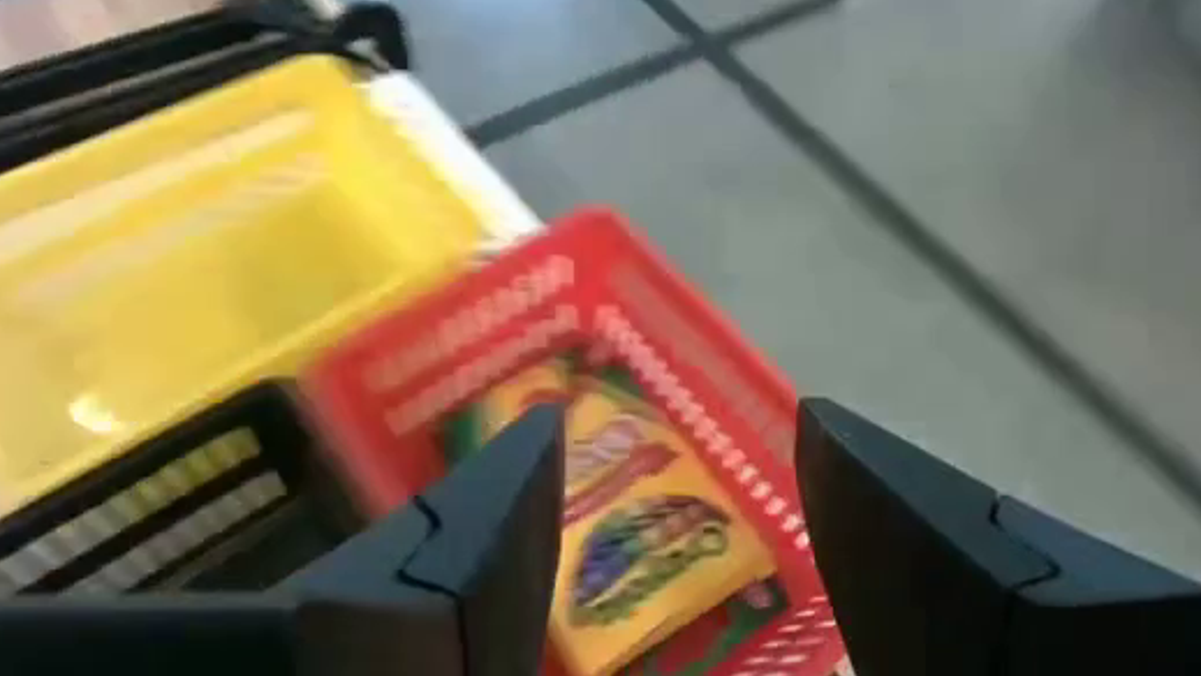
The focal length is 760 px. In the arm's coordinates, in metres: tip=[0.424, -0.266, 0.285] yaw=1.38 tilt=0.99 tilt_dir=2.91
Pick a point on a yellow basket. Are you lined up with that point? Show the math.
Yellow basket: at (128, 281)
Where the gripper would land if it went straight down: (631, 648)
Error right in the picture ≈ -0.185 m
Error up in the picture ≈ 0.122 m
Picture right, in the arm's axes = (cos(yaw), sin(yaw)) = (cos(1.38), sin(1.38)) = (0.190, 0.982)
Picture up, in the arm's axes = (-sin(yaw), cos(yaw)) = (-0.982, 0.190)
Move = error right · picture right + error up · picture up = -0.185 · (0.190, 0.982) + 0.122 · (-0.982, 0.190) = (-0.155, -0.158) m
New position = tip + move = (0.424, -0.266) + (-0.155, -0.158) = (0.269, -0.424) m
Length of the move = √((-0.155)² + (-0.158)²) = 0.221 m
Lined up (within 0.02 m)? 0.221 ≥ 0.02, so no
